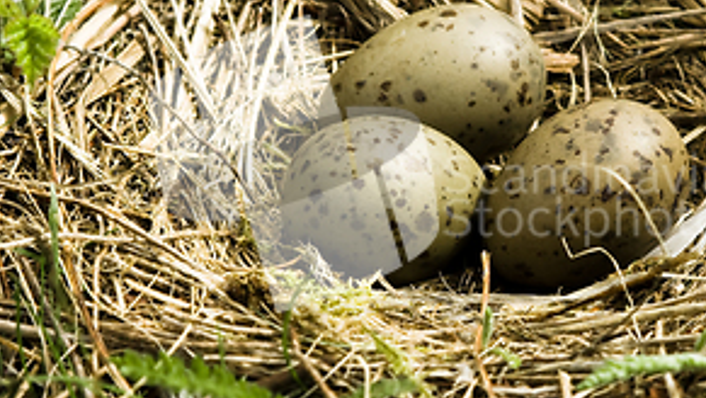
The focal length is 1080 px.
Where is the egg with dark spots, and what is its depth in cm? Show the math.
Location: (452, 76)
Edges: (343, 64), (544, 88)
Apparent size = √((544 − 343)² + (88 − 64)²) = 202 px
Real size ≈ 6.5 cm
Distance from the camera = focal length × real size ÷ apparent size = 1080 × 6.5 ÷ 202 = 34.8 cm
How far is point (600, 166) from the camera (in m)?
0.319
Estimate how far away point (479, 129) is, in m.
0.349
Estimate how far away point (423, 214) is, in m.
0.324
